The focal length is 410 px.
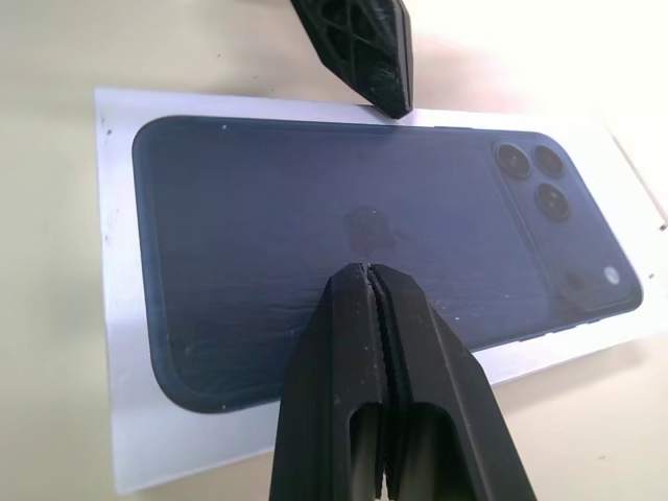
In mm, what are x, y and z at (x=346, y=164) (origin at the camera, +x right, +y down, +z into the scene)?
(5, -25, 122)

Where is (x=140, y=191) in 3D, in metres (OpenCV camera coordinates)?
(-0.045, -0.014, 0.098)

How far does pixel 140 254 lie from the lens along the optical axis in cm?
9.2

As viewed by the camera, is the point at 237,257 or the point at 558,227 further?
the point at 558,227

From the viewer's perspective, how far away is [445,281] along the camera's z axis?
0.113 meters

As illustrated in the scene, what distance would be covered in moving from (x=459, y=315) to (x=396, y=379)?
5.4 cm

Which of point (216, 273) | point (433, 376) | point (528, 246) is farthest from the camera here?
point (528, 246)

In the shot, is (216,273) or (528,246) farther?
(528,246)

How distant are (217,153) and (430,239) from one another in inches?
2.52

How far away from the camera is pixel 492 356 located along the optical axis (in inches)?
4.30

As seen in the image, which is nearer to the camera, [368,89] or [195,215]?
[195,215]

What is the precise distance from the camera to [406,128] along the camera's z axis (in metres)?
0.137

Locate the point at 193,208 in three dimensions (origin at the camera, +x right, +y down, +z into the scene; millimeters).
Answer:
(-33, -10, 101)

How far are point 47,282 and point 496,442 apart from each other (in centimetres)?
11.2

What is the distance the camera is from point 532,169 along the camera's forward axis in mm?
150

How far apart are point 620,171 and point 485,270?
101 millimetres

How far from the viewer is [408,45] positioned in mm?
132

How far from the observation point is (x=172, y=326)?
8.7cm

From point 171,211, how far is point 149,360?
0.116ft

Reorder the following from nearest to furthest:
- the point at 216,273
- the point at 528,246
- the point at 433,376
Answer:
the point at 433,376 → the point at 216,273 → the point at 528,246

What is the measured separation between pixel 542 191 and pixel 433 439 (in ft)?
0.387

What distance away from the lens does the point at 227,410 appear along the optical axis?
0.083 metres

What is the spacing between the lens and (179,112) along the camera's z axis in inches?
4.39
